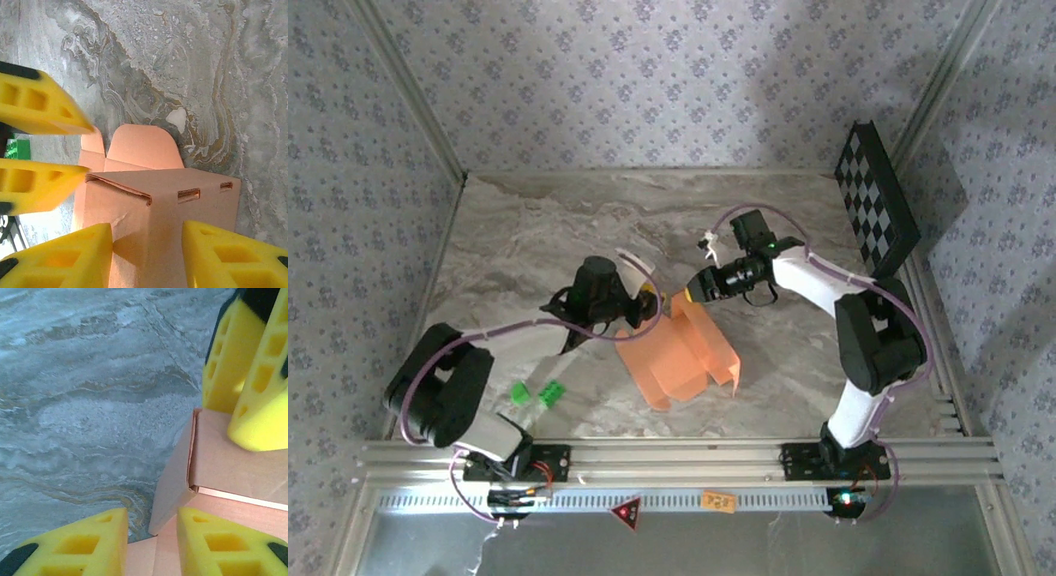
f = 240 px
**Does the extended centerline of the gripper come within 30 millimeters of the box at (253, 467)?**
No.

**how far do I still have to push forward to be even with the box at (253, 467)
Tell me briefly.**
15 millimeters from the fingertips.

